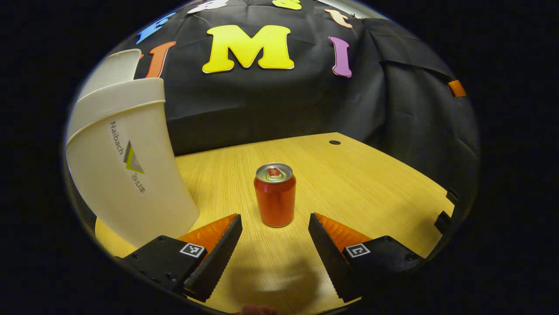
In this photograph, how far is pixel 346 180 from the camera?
1.024 feet

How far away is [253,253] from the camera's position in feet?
0.539

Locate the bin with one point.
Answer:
[131, 175]

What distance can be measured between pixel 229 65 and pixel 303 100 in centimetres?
32.7

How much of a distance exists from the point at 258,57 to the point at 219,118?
0.299 metres

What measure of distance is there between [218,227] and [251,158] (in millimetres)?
343

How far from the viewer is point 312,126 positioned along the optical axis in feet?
1.908

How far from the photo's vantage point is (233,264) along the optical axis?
14.3 cm

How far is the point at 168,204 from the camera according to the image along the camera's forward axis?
0.499ft

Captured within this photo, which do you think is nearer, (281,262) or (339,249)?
(339,249)

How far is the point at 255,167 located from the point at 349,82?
0.642 metres

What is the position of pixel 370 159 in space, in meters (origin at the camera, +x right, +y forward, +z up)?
(0.312, 0.401, 0.009)

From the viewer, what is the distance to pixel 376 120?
25.72 inches

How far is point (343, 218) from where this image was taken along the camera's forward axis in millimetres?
211

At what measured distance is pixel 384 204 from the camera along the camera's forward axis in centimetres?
21.8

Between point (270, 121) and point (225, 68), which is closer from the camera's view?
point (225, 68)

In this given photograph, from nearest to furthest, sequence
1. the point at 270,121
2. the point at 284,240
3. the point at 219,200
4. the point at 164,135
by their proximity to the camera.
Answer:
1. the point at 164,135
2. the point at 284,240
3. the point at 219,200
4. the point at 270,121

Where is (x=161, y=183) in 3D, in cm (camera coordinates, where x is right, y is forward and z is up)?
(-16.1, 14.2, -3.5)

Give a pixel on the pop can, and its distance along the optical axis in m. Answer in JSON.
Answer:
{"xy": [275, 194], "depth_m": 0.172}
